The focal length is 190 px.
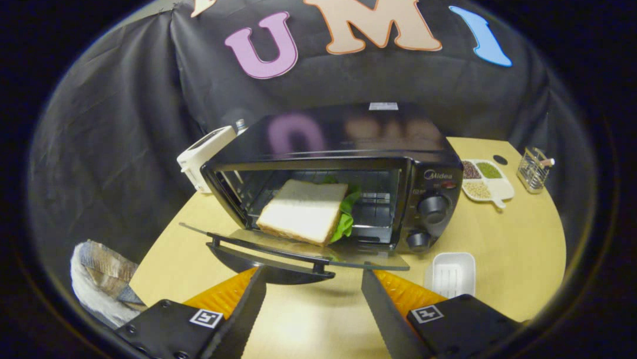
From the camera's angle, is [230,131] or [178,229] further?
[230,131]

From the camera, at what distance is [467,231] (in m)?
0.26

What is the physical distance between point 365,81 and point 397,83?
0.10m

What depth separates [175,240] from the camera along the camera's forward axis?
1.335 ft

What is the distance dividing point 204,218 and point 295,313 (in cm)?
37.3

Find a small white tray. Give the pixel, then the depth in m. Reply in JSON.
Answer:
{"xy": [452, 273], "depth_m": 0.206}

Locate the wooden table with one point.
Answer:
(310, 339)

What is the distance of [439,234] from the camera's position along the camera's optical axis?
0.21 metres

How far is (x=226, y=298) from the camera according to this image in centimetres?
8.1

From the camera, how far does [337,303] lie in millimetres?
231

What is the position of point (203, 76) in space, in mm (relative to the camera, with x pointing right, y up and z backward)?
(-499, 534, -618)

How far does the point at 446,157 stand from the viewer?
157mm

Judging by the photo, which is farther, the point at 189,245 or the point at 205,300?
the point at 189,245

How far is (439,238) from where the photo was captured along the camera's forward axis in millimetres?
271

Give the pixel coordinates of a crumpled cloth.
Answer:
[101, 280]

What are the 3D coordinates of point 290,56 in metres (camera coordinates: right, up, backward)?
(-0.092, 0.493, -0.536)

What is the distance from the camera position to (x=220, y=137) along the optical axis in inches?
21.22

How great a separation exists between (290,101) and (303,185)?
52.1 cm

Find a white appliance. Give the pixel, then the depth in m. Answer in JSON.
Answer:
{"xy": [204, 152], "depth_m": 0.488}

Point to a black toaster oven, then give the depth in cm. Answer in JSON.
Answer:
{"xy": [346, 150], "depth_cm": 20.0}

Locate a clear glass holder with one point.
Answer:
(534,169)

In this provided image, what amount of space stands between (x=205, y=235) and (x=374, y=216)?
392 mm

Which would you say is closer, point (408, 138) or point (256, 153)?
point (408, 138)
